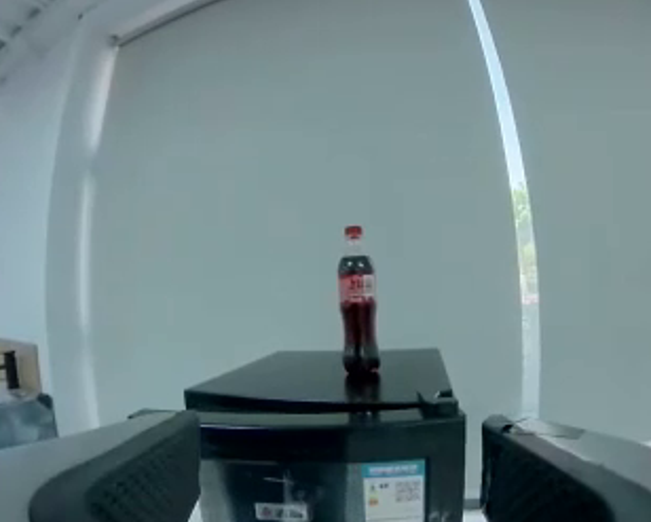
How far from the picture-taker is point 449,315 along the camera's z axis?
2.855 feet

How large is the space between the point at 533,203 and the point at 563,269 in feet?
0.688

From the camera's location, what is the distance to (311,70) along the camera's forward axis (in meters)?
1.044

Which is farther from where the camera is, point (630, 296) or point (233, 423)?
point (630, 296)

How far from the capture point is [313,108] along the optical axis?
40.50 inches

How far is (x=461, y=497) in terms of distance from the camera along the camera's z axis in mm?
279

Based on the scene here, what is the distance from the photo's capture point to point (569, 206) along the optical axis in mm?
792

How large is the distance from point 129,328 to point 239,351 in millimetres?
528

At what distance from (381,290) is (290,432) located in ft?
2.106

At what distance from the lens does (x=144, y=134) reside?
1242 mm

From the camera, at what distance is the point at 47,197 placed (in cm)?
111.3

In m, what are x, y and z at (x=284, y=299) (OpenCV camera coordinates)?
(-0.131, 0.121, 1.006)

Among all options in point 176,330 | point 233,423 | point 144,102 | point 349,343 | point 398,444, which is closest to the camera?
point 398,444

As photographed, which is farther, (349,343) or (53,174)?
(53,174)

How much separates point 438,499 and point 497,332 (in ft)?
2.174

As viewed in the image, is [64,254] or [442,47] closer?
[442,47]

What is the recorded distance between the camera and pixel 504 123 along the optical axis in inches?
33.89

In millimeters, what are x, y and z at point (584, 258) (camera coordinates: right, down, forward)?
(749, -8, 771)

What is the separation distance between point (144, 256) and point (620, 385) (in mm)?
1707

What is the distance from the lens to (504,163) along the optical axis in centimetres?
85.4

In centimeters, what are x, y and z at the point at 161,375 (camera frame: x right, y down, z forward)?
(-63.1, 43.5, 112.4)

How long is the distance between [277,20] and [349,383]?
4.401 feet

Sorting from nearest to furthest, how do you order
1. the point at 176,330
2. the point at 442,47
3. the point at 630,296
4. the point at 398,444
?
1. the point at 398,444
2. the point at 630,296
3. the point at 442,47
4. the point at 176,330
